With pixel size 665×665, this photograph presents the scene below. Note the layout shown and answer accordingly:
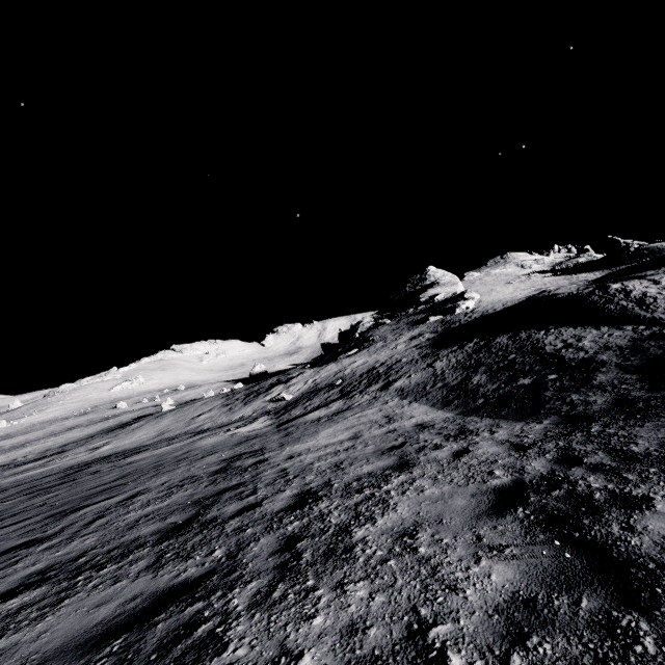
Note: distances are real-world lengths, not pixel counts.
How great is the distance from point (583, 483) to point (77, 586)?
6.44 meters

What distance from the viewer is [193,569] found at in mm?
3928

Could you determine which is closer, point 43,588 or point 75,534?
point 43,588

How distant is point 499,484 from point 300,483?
3.64m

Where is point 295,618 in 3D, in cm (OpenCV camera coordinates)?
(-29, 227, 264)

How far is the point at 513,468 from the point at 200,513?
546 centimetres

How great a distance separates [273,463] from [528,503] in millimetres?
6635

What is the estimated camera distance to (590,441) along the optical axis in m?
5.57

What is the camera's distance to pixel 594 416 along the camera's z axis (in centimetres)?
705

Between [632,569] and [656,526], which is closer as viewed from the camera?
[632,569]

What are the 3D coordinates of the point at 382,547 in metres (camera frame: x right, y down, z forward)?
(0.53, 2.25, 3.49)

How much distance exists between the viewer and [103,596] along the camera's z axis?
12.5ft

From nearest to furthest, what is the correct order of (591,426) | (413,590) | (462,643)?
(462,643) < (413,590) < (591,426)

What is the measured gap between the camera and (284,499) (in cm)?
577

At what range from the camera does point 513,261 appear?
238ft

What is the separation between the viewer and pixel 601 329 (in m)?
15.4

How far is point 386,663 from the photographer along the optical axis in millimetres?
2064

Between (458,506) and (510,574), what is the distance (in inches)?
57.8

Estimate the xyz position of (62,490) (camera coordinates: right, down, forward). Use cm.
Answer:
(-1000, 588, 1234)

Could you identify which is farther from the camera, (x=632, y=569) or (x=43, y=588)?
(x=43, y=588)

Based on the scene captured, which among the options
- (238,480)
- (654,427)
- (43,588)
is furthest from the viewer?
(238,480)

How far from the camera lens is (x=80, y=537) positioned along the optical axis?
6.30 m

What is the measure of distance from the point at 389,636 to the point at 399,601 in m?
0.36
